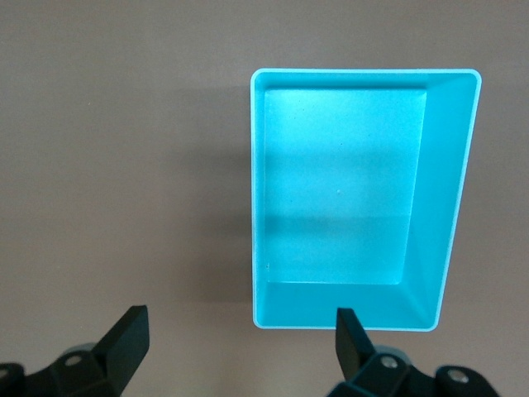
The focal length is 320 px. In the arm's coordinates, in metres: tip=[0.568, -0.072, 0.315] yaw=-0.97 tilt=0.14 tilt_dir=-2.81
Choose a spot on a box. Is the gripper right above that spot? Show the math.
Box: at (443, 207)
Where the gripper would land: (264, 189)
Gap right in the picture ≈ 0.222 m
Gap up in the picture ≈ -0.008 m
Picture right, in the arm's axes = (cos(yaw), sin(yaw)) = (cos(-0.97), sin(-0.97)) = (0.565, -0.825)
Picture up, in the arm's axes = (-sin(yaw), cos(yaw)) = (0.825, 0.565)
Move = gap right * picture right + gap up * picture up = 0.222 * (0.565, -0.825) + (-0.008) * (0.825, 0.565) = (0.119, -0.188) m
New position = tip + move = (0.568, -0.072) + (0.119, -0.188) = (0.687, -0.260) m
Length of the move = sqrt(0.119^2 + (-0.188)^2) = 0.222 m
Lined up (within 0.02 m)? 0.222 >= 0.02, so no
